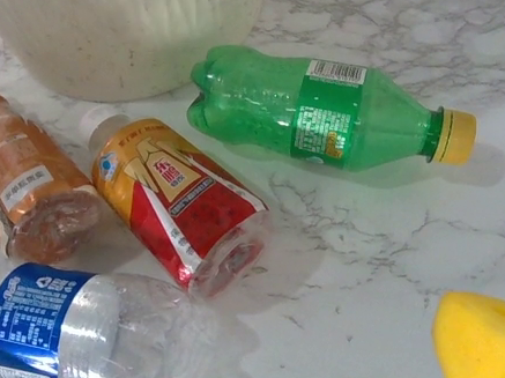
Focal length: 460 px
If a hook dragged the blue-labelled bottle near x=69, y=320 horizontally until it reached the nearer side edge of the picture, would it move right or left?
left

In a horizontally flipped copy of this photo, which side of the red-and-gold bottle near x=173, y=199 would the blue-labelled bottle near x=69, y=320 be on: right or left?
right

